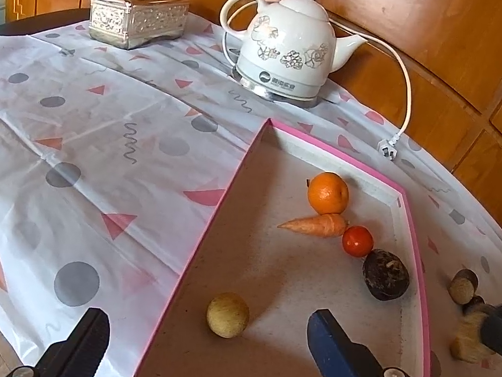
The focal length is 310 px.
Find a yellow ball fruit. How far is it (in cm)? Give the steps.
Position in the image: (228, 309)
Edge pixels: (206, 315), (249, 315)
Apparent span = 249 - 206 = 43 px
Actual span ≈ 2.4 cm
Distance = focal length * actual span / apparent span = 310 * 2.4 / 43 = 17.3 cm
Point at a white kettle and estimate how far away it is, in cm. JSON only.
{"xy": [291, 49], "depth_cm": 37.0}
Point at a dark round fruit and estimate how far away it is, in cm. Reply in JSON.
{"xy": [385, 271], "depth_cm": 21.7}
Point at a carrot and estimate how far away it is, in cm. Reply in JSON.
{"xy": [324, 224], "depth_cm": 24.4}
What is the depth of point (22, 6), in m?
1.44
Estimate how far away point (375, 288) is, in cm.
21.8
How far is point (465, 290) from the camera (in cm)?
24.9
